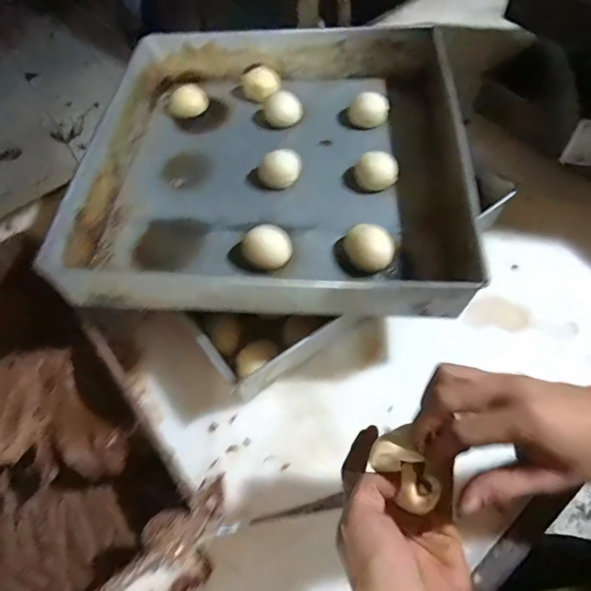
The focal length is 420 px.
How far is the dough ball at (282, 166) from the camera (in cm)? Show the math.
Edges: (257, 169), (301, 169)
Physical size ≈ 5.5 cm
Size in pixels = 301 − 257 = 44 px
Distance from the camera = focal length × physical size ÷ size in pixels = 420 × 5.5 ÷ 44 = 52.5 cm
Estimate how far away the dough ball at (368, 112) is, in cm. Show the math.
Edges: (347, 110), (389, 110)
Physical size ≈ 5.6 cm
Size in pixels = 389 − 347 = 42 px
Distance from the camera = focal length × physical size ÷ size in pixels = 420 × 5.6 ÷ 42 = 56.0 cm
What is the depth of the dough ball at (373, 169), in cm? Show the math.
Edges: (353, 171), (398, 171)
Physical size ≈ 5.5 cm
Size in pixels = 398 − 353 = 45 px
Distance from the camera = focal length × physical size ÷ size in pixels = 420 × 5.5 ÷ 45 = 51.3 cm
